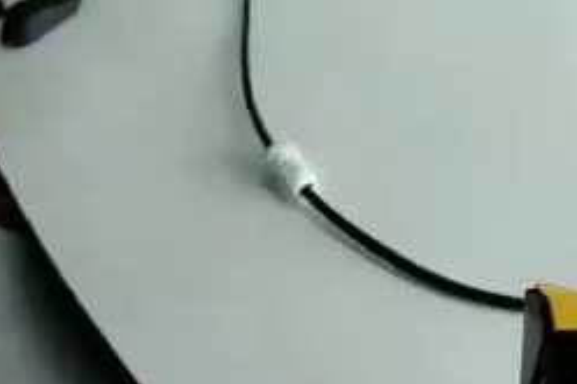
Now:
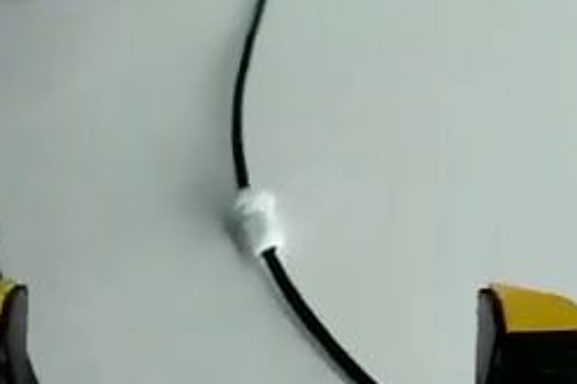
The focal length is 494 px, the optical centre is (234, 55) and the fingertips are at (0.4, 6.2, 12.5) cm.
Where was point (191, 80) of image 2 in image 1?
[199, 81]
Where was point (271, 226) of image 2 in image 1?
[302, 168]
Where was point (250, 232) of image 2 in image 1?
[286, 177]
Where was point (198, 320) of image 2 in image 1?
[258, 258]
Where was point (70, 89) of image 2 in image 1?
[90, 111]
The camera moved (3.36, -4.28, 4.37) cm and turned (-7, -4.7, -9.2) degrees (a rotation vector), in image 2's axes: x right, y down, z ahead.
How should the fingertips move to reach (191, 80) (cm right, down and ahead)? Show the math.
In image 1: (199, 81)
Lens distortion: small
Without the rotation = (199, 81) rotated by (7, 4.7, 9.2) degrees = (241, 18)
Shift in y = 18 − 80 = -62 px
Pixels from centre = 18 − 55 = -37 px
Depth = (focal length × move down − pixels from centre × move ahead) / shift = (494 × (-4.28) − (-37) × 4.37) / (-62) = (-2114.32 − (-161.69)) / (-62) = -1952.63 / (-62) = 31.5 cm
Right of the camera = (x − centre x) × depth / focal length = (191 − 234) × 31.5 / 494 = -2.7 cm
Down from the camera = (y − centre y) × depth / focal length = (80 − 55) × 31.5 / 494 = 1.6 cm
From the fingertips = (right, down, depth) − fingertips = (-2.7, 1.6, 31.5) − (0.4, 6.2, 12.5) = (-3.1, -4.6, 19.0) cm
Between the fingers? no
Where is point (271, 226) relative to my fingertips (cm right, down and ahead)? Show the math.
In image 1: (302, 168)
Lens distortion: small
Without the rotation = (302, 168) rotated by (7, 4.7, 9.2) degrees = (328, 120)
Shift in y = 120 − 226 = -106 px
Pixels from centre = 120 − 55 = 65 px
Depth = (focal length × move down − pixels from centre × move ahead) / shift = (494 × (-4.28) − 65 × 4.37) / (-106) = (-2114.32 − 284.05) / (-106) = -2398.37 / (-106) = 22.6 cm
Right of the camera ≈ 1.7 cm
Down from the camera ≈ 8.2 cm
From the fingertips = (right, down, depth) − fingertips = (1.7, 8.2, 22.6) − (0.4, 6.2, 12.5) = (1.3, 2.0, 10.1) cm
Between the fingers? no
